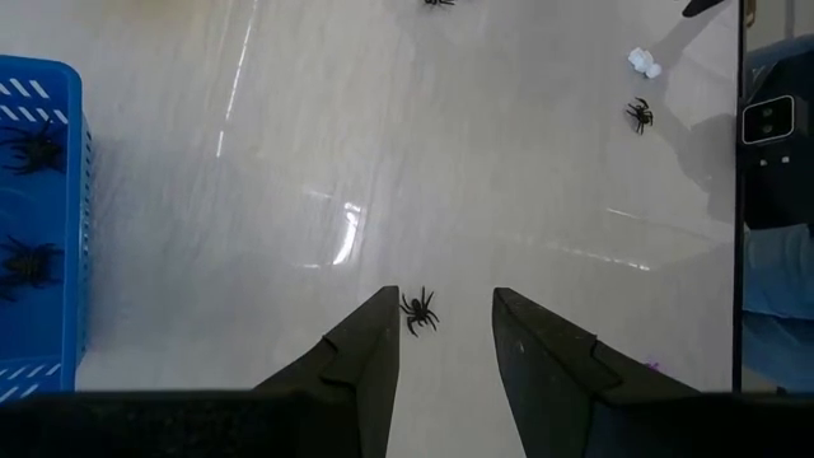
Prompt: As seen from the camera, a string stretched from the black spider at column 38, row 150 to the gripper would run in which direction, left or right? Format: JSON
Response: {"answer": "right"}

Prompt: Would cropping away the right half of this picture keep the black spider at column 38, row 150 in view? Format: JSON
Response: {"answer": "yes"}

